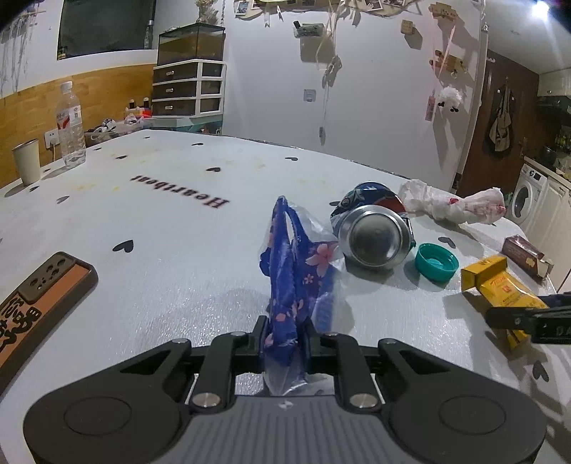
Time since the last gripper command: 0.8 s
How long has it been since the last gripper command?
0.8 s

Please report the distance between the lens and the blue wrapper at x=290, y=286. In centimetres, please.
12.4

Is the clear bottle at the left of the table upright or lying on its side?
The bottle is upright.

I want to know how far the table at x=161, y=214 is from the camera. In centimetres, please.
30.6

Which has the larger distance to the camera, point x=306, y=67 or point x=67, y=164?
point x=306, y=67

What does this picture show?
A robot gripper is at work over a white table scattered with wrappers, cans and other small items in a room with a washing machine.

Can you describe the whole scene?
A black gripper reaches over a white tabletop and has a blue and white wrapper with a flower pattern at its fingertips. Cans, a roll of teal tape, more wrappers and a brown object with dark oval marks are spread around the table. Behind it are a white wall, a stack of drawers, a door and a front-loading washing machine.

